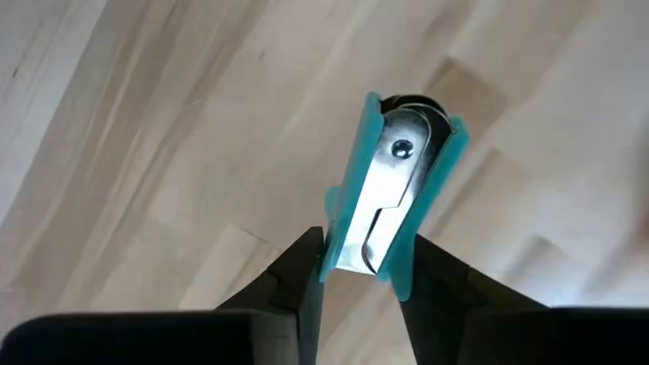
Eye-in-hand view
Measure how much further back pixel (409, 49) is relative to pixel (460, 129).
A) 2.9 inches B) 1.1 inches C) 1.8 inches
A
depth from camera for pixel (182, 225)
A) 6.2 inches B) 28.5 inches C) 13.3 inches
A
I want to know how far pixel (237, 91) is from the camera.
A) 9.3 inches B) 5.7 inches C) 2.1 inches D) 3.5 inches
B
